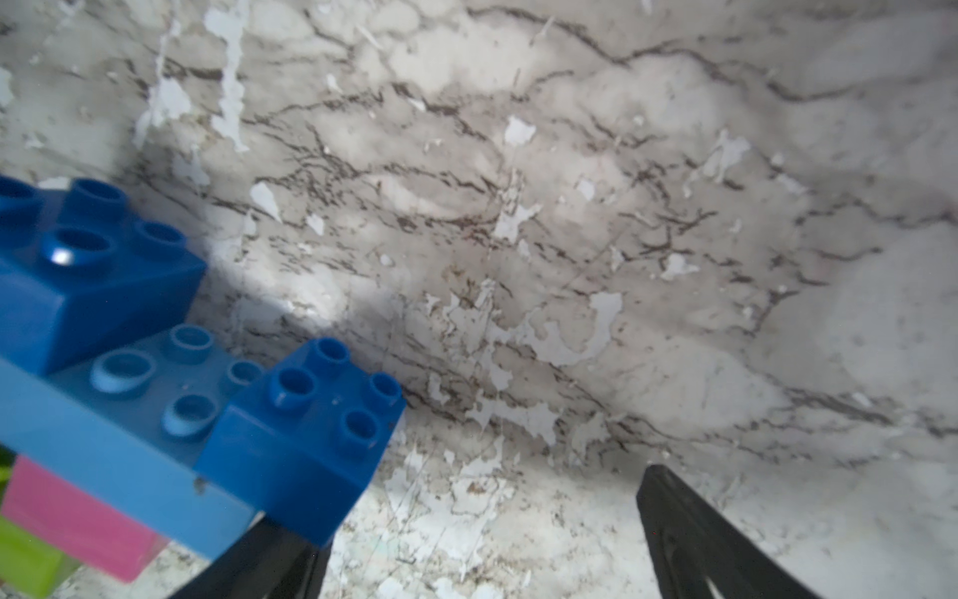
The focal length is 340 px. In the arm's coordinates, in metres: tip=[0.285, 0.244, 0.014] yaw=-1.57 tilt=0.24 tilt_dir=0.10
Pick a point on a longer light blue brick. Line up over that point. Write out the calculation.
Longer light blue brick: pixel (111, 421)
Where the gripper would land: (484, 470)
Error right in the picture ≈ -0.069 m
Error up in the picture ≈ 0.036 m
Picture right, in the arm's axes = (cos(yaw), sin(yaw)) = (cos(-1.57), sin(-1.57)) = (0.001, -1.000)
Picture up, in the arm's axes = (-sin(yaw), cos(yaw)) = (1.000, 0.001)
Move = error right × picture right + error up × picture up = -0.069 × (0.001, -1.000) + 0.036 × (1.000, 0.001) = (0.036, 0.069) m
New position = tip + move = (0.285, 0.244) + (0.036, 0.069) = (0.321, 0.313) m
Length of the move = √(0.036² + 0.069²) = 0.078 m
Lined up before the move (within 0.02 m)? 0.078 ≥ 0.02, so no
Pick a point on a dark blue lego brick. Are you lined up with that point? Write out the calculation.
Dark blue lego brick: pixel (101, 275)
Where the gripper would land: (484, 470)
Error right in the picture ≈ -0.078 m
Error up in the picture ≈ 0.060 m
Picture right, in the arm's axes = (cos(yaw), sin(yaw)) = (cos(-1.57), sin(-1.57)) = (0.001, -1.000)
Picture up, in the arm's axes = (-sin(yaw), cos(yaw)) = (1.000, 0.001)
Move = error right × picture right + error up × picture up = -0.078 × (0.001, -1.000) + 0.060 × (1.000, 0.001) = (0.060, 0.078) m
New position = tip + move = (0.285, 0.244) + (0.060, 0.078) = (0.345, 0.322) m
Length of the move = √(0.060² + 0.078²) = 0.098 m
Lined up (within 0.02 m)? 0.098 ≥ 0.02, so no
